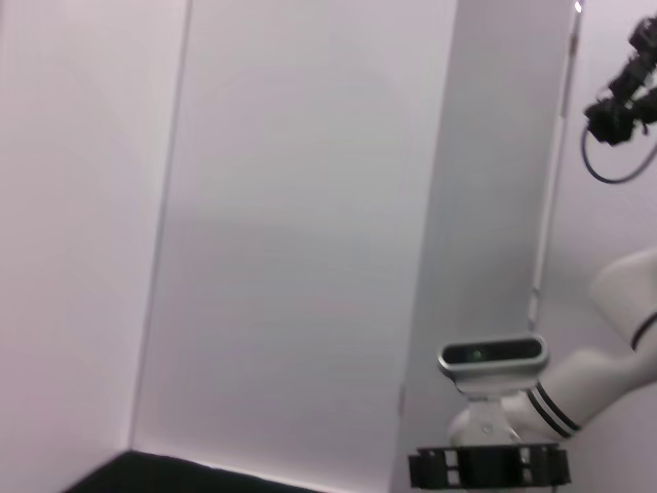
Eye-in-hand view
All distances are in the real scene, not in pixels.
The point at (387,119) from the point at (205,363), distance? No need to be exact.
17 in.

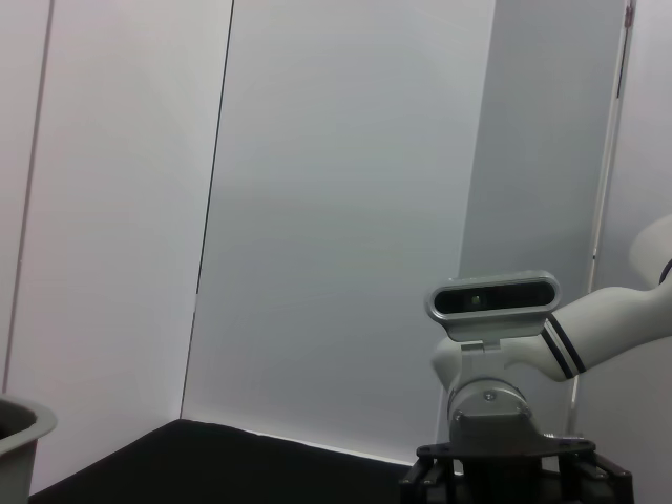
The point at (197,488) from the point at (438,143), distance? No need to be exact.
21 in.

